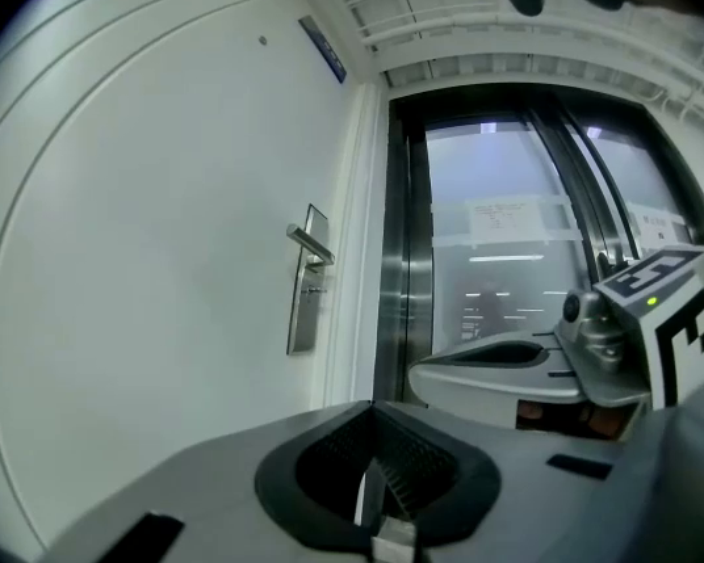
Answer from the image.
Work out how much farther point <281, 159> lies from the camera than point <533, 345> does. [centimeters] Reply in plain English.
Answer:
Roughly 28.3 cm farther from the camera.
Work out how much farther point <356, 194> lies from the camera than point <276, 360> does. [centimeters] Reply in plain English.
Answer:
Roughly 22.4 cm farther from the camera.
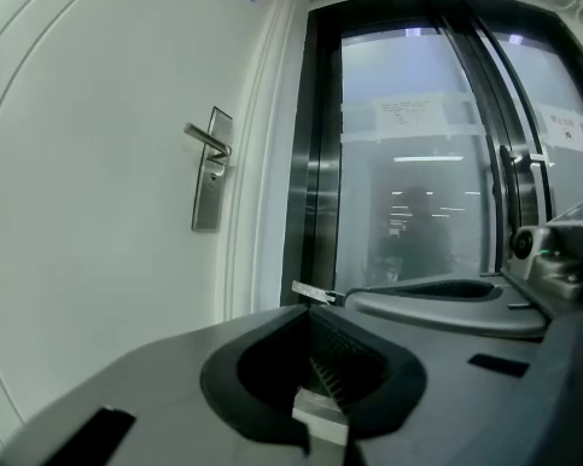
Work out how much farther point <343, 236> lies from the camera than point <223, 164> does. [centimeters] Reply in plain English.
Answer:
Roughly 28.1 cm farther from the camera.
